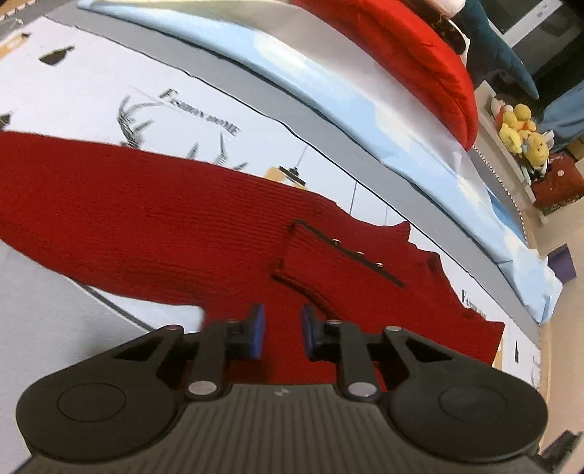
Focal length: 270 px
[request] Point to a knit sweater, then give the depth in mm.
[reply] column 175, row 226, 232mm
[request] Find the pale blue cloth and give the pixel.
[reply] column 329, row 91
[request] Given 100mm, is the sheet at column 91, row 95 nearer the camera than that? (Y/N)
[reply] N
